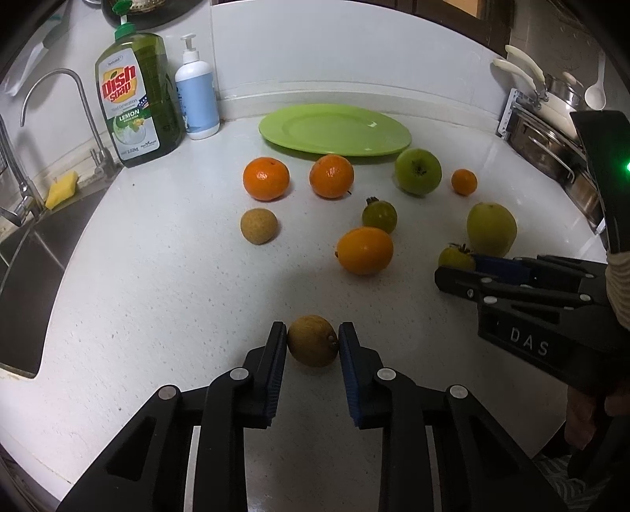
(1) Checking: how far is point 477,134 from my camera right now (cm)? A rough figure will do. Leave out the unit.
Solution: 42
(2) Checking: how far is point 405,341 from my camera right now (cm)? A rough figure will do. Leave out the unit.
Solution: 14
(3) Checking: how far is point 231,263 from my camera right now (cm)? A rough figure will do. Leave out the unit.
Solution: 17
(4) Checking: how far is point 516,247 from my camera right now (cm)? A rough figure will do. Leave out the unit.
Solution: 19
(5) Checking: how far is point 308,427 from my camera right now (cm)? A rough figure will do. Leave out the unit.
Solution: 11
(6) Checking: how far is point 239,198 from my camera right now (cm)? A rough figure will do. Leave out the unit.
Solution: 22
